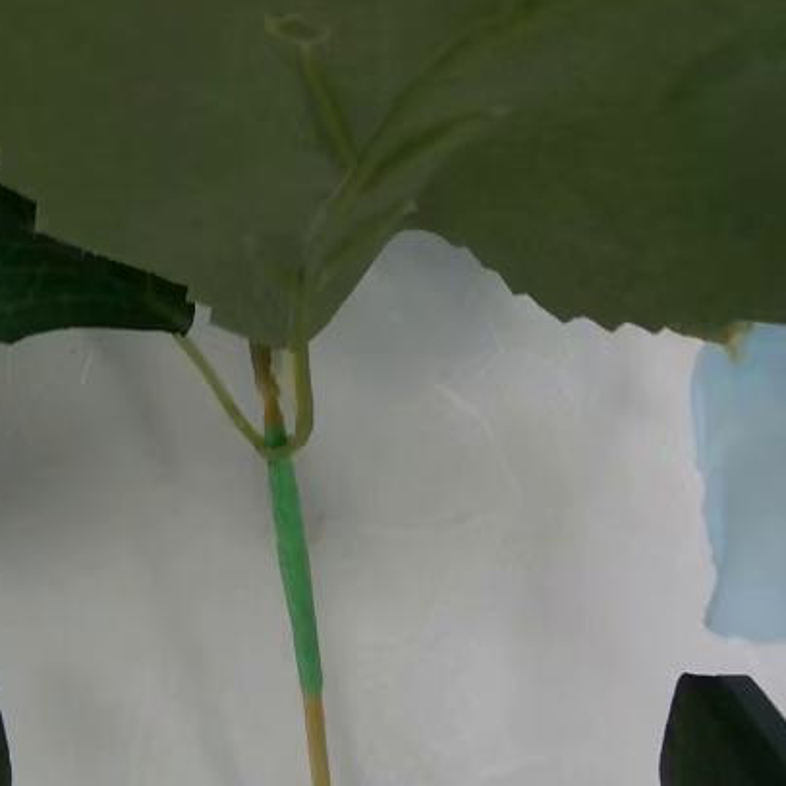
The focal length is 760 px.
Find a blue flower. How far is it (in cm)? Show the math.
Position in the image: (742, 410)
Edge pixels: (740, 340), (740, 636)
Apparent size = 636 − 340 = 296 px
Actual size ≈ 6.4 cm
Distance from the camera = focal length × actual size ÷ apparent size = 760 × 6.4 ÷ 296 = 16.4 cm
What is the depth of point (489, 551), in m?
0.155
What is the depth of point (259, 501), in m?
0.153
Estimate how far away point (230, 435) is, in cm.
15.1
